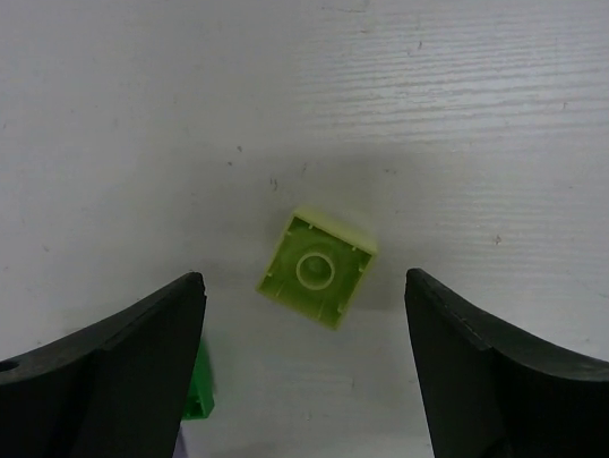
Question: Exchanging the square yellow-green brick @ (324, 257) with the green brick @ (200, 403), does the green brick @ (200, 403) travel toward the image's left or right side?
Answer: right

Question: Tearing strips off a print of this image starting at its bottom, which of the square yellow-green brick @ (324, 257) or the green brick @ (200, 403) is torn away first?
Answer: the green brick

